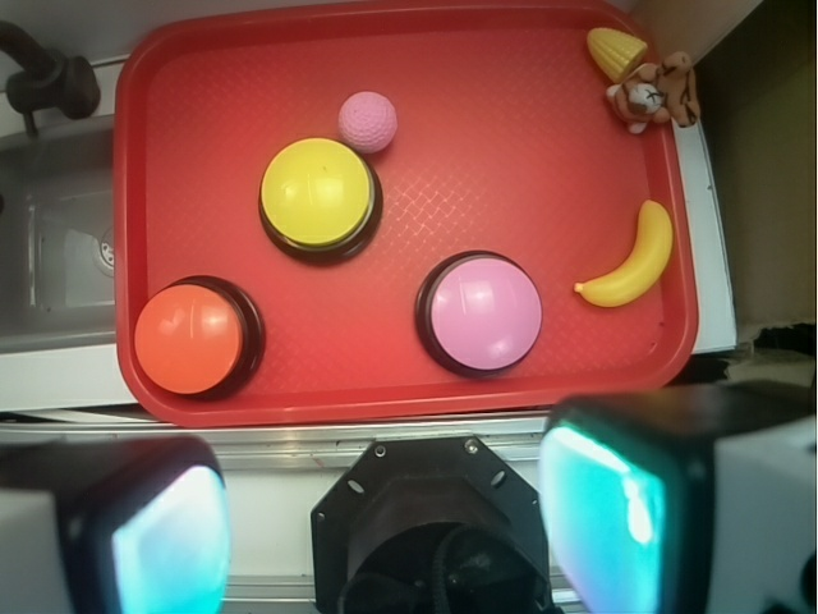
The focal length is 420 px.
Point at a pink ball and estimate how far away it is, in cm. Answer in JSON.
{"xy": [370, 122], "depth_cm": 27.9}
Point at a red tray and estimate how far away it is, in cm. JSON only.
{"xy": [537, 104], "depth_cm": 31.3}
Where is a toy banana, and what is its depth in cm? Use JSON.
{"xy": [630, 262], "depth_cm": 28.7}
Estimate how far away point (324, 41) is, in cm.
31.7
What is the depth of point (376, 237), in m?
0.30
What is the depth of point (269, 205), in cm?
27.5
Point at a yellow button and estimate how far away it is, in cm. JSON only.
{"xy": [318, 195], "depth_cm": 27.1}
